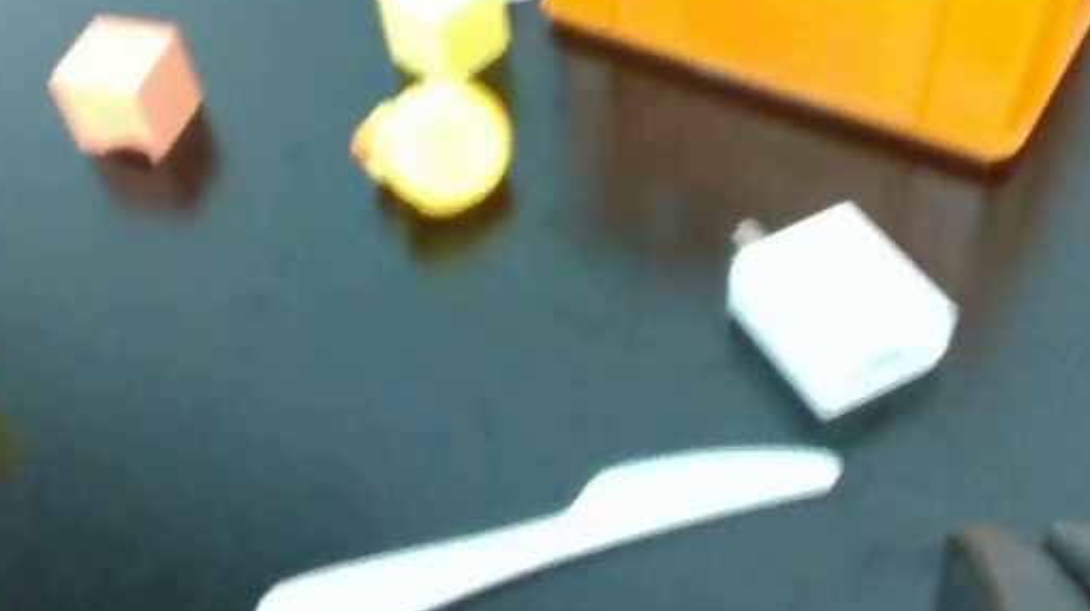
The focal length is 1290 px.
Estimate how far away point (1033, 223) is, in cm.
45.4
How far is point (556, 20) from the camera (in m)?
0.54
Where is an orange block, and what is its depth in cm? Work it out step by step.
Pixel: (127, 92)
Opposite edges: (52, 77), (203, 98)
Size in pixels = √((203 − 52)² + (98 − 77)²) = 152 px
Physical size ≈ 5.8 cm
Distance from the camera = focal length × physical size / size in pixels = 1290 × 5.8 / 152 = 49.2 cm
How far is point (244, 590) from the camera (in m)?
0.38
